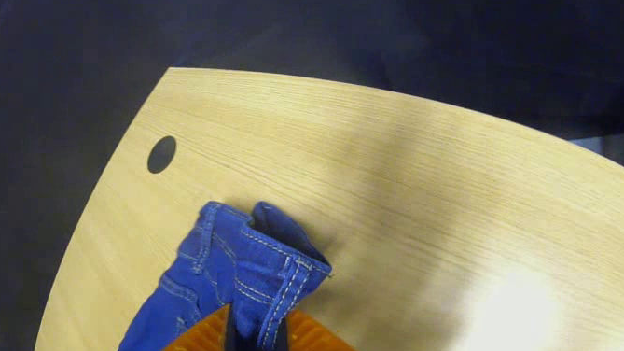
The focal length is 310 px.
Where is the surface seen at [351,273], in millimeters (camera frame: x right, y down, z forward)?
(32, 82, 209)

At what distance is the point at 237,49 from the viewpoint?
47.3 centimetres

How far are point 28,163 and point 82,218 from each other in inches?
5.89

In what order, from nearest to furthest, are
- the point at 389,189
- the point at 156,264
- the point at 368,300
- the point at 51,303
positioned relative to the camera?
1. the point at 368,300
2. the point at 389,189
3. the point at 156,264
4. the point at 51,303

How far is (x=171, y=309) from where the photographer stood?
0.742ft

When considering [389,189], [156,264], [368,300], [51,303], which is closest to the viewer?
[368,300]

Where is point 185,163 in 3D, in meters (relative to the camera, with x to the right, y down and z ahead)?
(-0.147, -0.016, 0.323)

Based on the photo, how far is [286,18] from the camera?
0.470 m

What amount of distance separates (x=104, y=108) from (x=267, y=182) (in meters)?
0.296

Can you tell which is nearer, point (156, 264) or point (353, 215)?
point (353, 215)

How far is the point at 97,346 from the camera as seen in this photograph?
0.250m

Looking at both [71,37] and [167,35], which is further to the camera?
[167,35]

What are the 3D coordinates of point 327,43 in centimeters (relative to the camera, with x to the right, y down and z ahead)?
(4.0, -27.0, 49.3)

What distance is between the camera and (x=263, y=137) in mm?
296

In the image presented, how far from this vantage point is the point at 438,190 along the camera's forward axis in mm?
214

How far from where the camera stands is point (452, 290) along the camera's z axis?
17.7 centimetres

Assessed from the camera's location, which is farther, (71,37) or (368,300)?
(71,37)

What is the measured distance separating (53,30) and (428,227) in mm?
469

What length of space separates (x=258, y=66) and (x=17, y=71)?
0.410 m

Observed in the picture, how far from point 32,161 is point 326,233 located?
1.301 ft

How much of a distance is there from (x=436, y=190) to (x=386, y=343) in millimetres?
131

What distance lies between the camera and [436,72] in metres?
0.458

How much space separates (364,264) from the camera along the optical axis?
20.9 centimetres
